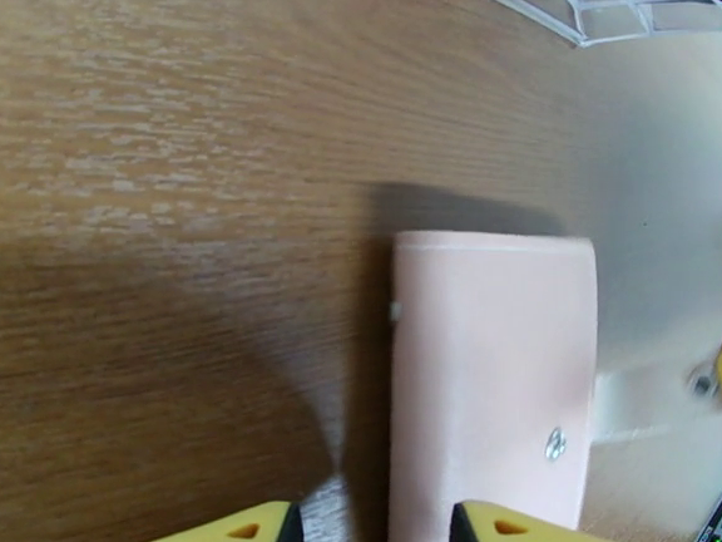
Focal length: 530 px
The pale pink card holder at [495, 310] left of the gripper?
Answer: no
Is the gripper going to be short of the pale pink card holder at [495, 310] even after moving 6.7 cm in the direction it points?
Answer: no
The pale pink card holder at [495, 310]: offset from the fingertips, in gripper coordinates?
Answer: right 2.0 cm, then up 2.6 cm, then forward 3.0 cm
